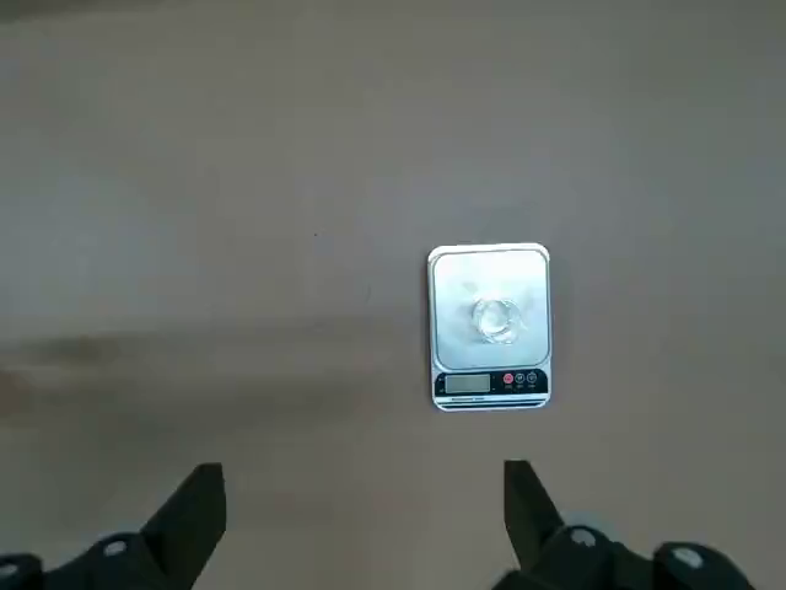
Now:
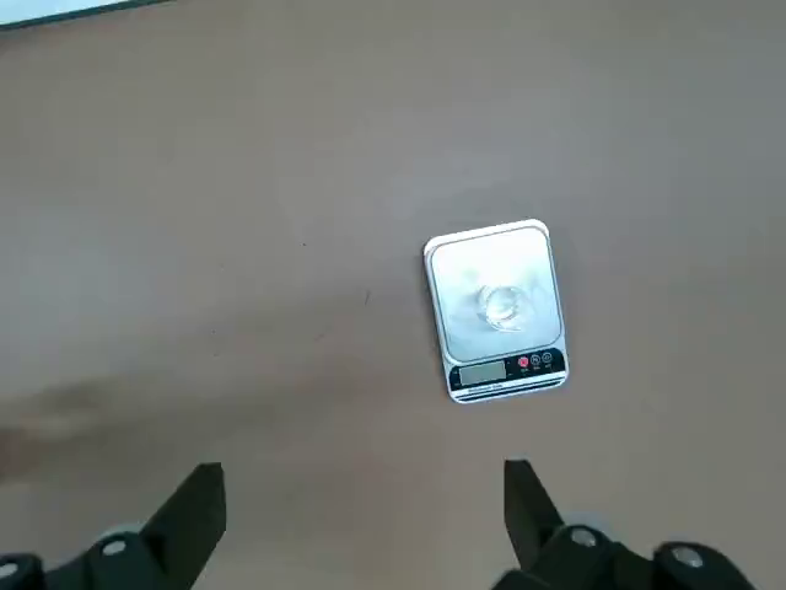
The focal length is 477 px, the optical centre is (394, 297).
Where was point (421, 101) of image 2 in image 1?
[445, 118]
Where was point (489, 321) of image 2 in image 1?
[481, 333]
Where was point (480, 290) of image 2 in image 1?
[476, 303]
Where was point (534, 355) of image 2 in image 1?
[520, 374]
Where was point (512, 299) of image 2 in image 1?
[506, 315]
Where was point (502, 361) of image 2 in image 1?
[488, 375]
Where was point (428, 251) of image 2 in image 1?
[431, 258]
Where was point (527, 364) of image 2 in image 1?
[512, 381]
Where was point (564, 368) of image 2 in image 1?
[546, 390]
